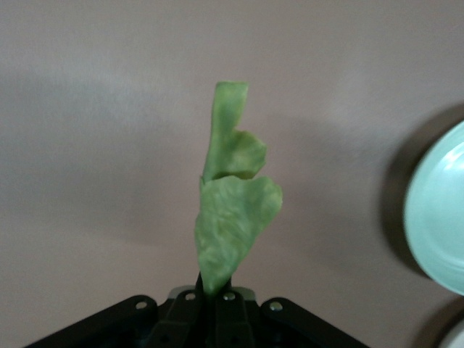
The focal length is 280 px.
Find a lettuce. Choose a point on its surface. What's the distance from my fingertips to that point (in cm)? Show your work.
Where the fingertips would meet: pixel (216, 283), depth ≈ 16.4 cm
Lettuce: pixel (239, 204), depth ≈ 12.4 cm
Ahead = object depth − fingertip depth = 12.4 − 16.4 = -4.0 cm
Right of the fingertips ≈ 1.3 cm
Down from the fingertips ≈ -5.0 cm
Straight-line distance = √(ahead² + right² + down²) = √((-4.0)² + 1.3² + (-5.0)²) = 6.5 cm
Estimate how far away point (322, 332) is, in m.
0.095
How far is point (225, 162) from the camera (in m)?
0.128
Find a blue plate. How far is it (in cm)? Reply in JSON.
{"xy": [433, 208], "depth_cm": 28.5}
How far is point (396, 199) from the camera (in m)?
0.293
